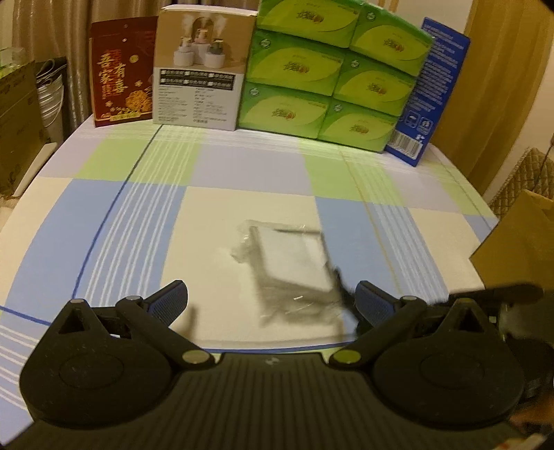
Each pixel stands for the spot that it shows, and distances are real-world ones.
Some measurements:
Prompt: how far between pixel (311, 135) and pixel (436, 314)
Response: 36.9 cm.

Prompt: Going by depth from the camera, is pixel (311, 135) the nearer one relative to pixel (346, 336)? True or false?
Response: False.

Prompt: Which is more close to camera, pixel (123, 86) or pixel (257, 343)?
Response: Pixel (257, 343).

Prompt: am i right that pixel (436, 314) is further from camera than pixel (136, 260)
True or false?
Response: False.

